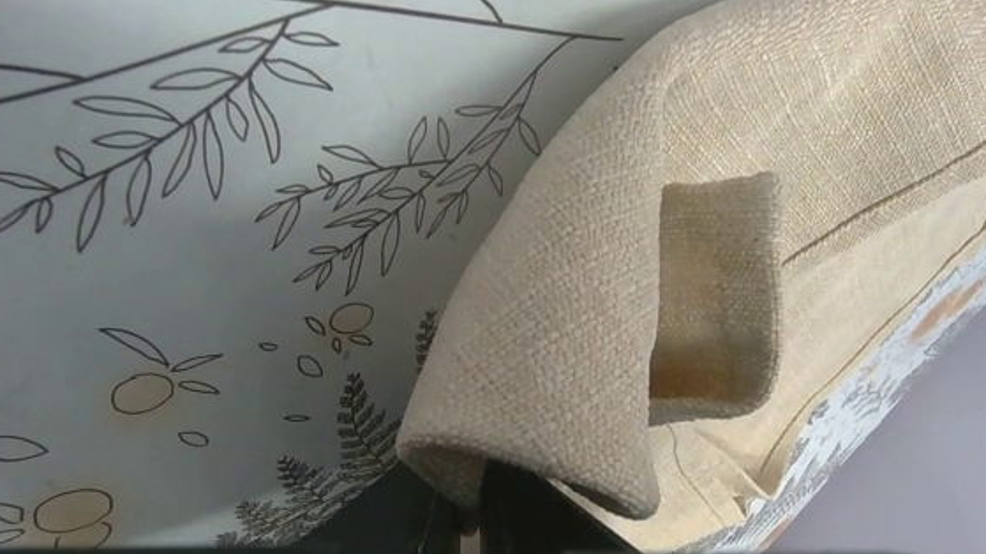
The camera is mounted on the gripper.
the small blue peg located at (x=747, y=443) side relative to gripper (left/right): Can't see any small blue peg.
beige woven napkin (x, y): (x=630, y=320)
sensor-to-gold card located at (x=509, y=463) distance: Not visible.
